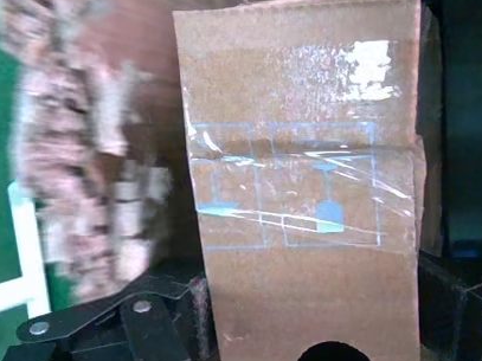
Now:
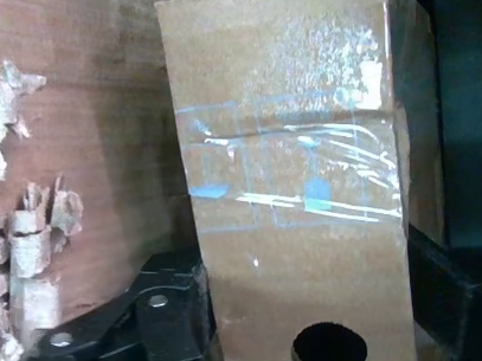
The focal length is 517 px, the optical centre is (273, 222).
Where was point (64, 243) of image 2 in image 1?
[156, 210]
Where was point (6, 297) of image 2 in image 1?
[110, 251]
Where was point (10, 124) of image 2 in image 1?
[125, 112]
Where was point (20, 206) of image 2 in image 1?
[120, 178]
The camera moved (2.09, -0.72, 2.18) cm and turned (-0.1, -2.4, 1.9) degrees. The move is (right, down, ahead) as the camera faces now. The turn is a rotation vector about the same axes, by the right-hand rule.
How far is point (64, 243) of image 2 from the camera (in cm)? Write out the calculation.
In image 1: (156, 210)
Lens distortion: small
With the camera's turn undone = (156, 210) rotated by (0.1, 2.4, -1.9) degrees = (178, 213)
Disparity in x = 178 − 64 = 114 px
Pixels from centre = 178 − 273 = -95 px
Depth = (focal length × move right − pixels from centre × move ahead) / disparity = (517 × 2.09 − (-95) × 2.18) / 114 = (1080.53 − (-207.1)) / 114 = 1287.63 / 114 = 11.3 cm
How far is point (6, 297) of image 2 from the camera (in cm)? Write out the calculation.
In image 1: (110, 251)
Lens distortion: small
With the camera's turn undone = (110, 251) rotated by (0.1, 2.4, -1.9) degrees = (135, 255)
Disparity in x = 135 − 6 = 129 px
Pixels from centre = 135 − 273 = -138 px
Depth = (focal length × move right − pixels from centre × move ahead) / disparity = (517 × 2.09 − (-138) × 2.18) / 129 = (1080.53 − (-300.84)) / 129 = 1381.37 / 129 = 10.7 cm
